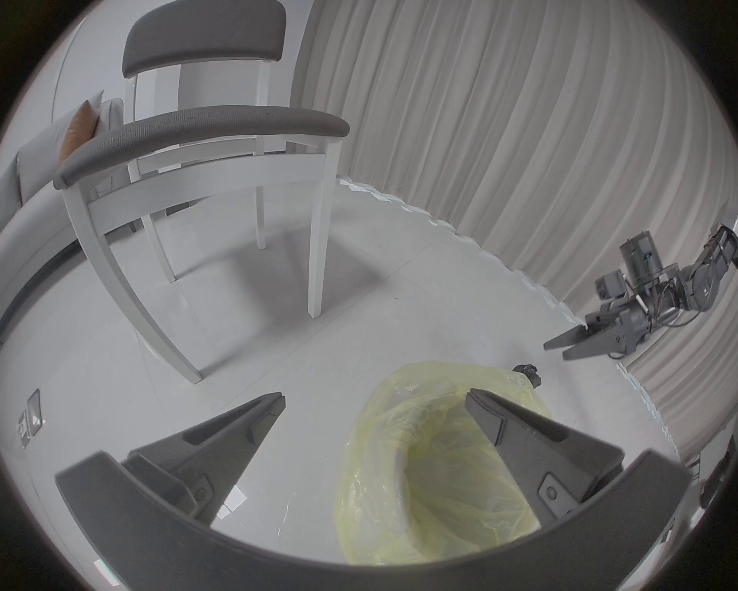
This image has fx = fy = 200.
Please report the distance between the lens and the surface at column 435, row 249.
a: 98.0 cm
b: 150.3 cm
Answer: a
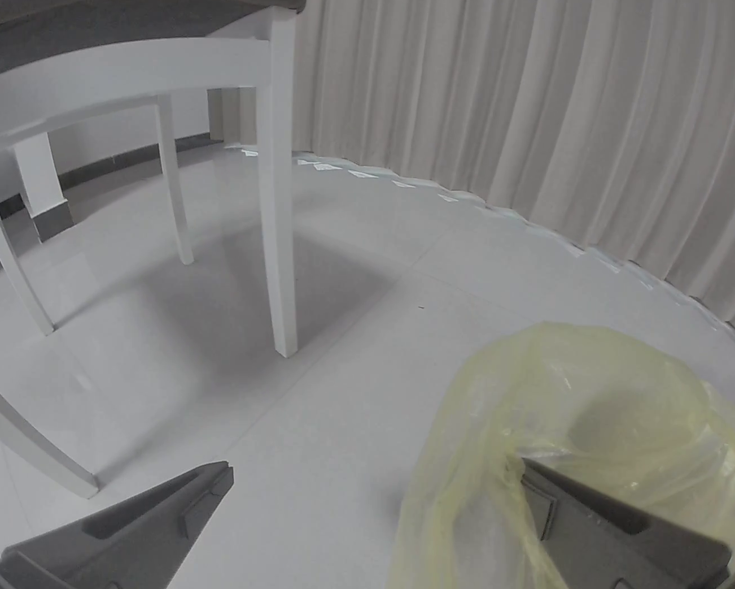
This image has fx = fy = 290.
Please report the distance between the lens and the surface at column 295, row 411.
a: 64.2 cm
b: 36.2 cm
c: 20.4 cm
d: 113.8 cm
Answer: b
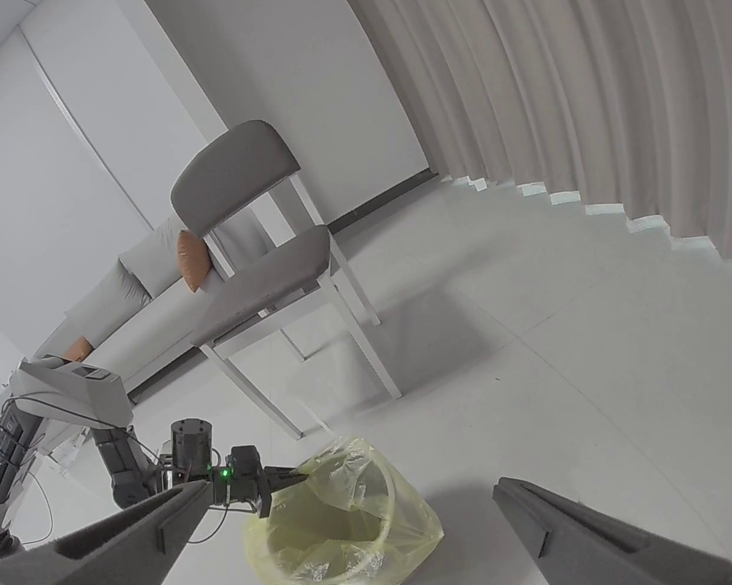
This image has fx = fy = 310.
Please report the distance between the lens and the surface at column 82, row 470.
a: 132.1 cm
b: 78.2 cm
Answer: a
